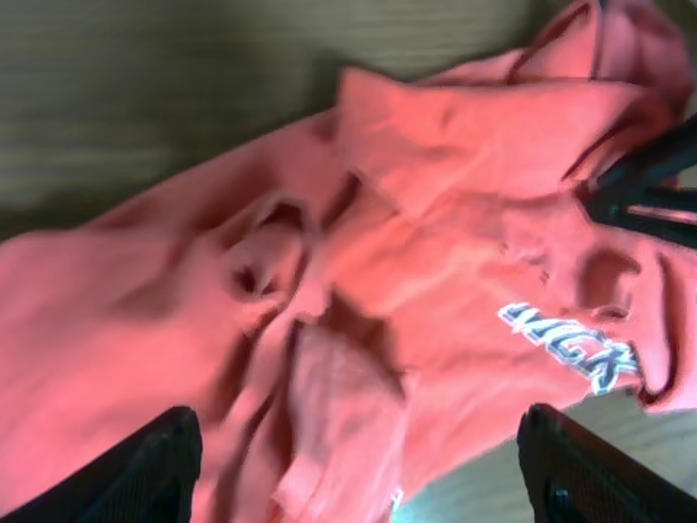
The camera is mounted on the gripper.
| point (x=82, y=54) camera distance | 0.218 m |
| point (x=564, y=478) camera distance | 0.076 m |
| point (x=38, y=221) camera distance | 0.211 m |
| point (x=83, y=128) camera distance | 0.217 m |
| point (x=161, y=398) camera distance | 0.177 m |
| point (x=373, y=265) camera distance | 0.232 m |
